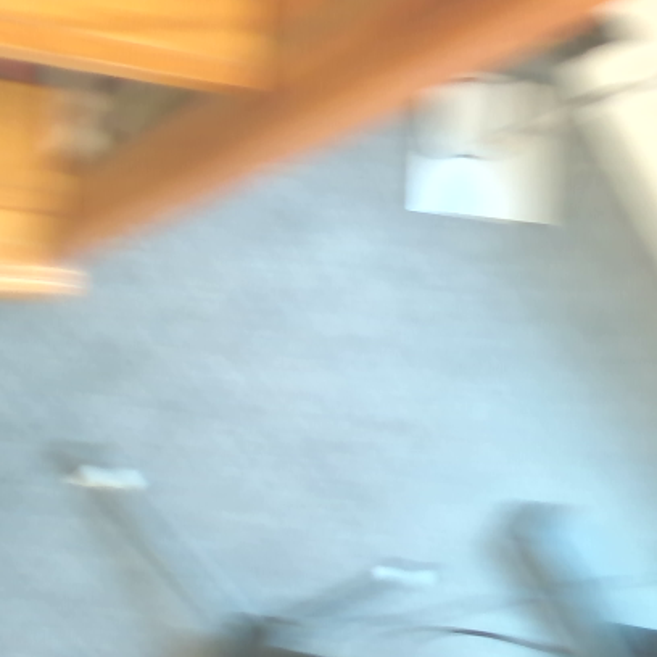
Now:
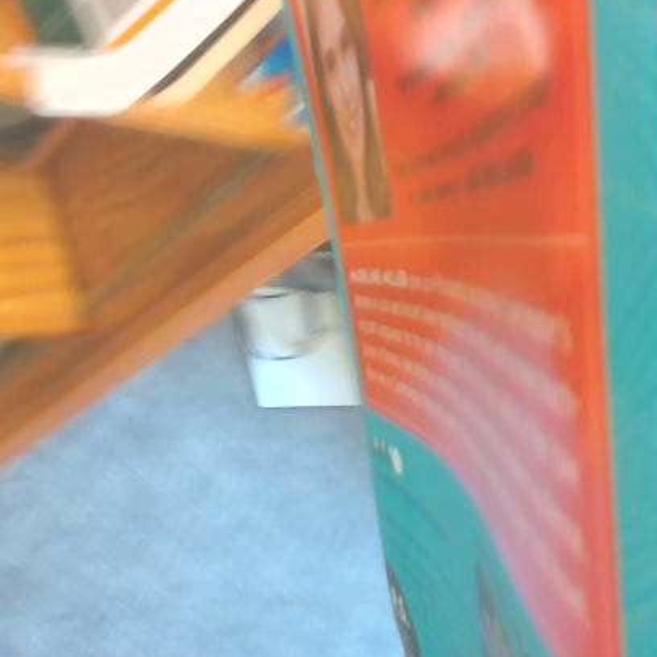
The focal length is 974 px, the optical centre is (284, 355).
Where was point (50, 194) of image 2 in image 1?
out of view
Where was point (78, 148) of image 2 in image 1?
out of view
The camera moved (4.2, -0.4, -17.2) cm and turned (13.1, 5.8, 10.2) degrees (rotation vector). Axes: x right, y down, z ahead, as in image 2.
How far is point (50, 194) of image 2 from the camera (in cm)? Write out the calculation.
Match in image 1: out of view, so can't triangulate
Estimated depth: about 94.3 cm
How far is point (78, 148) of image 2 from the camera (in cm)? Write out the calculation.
Match in image 1: out of view, so can't triangulate
Estimated depth: about 97.4 cm
